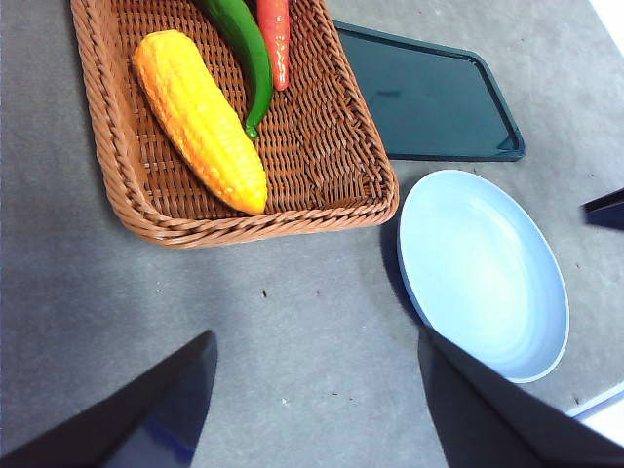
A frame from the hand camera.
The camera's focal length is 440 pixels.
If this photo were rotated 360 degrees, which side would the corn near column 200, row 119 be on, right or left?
Left.
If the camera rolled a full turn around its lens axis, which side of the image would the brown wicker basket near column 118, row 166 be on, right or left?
Left.
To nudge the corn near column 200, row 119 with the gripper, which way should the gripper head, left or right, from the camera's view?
Left.
